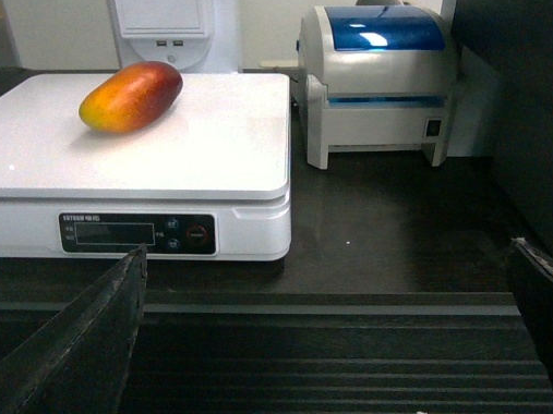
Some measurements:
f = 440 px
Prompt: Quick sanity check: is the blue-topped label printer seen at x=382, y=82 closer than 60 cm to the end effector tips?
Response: Yes

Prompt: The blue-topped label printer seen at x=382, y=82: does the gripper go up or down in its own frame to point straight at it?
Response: Down

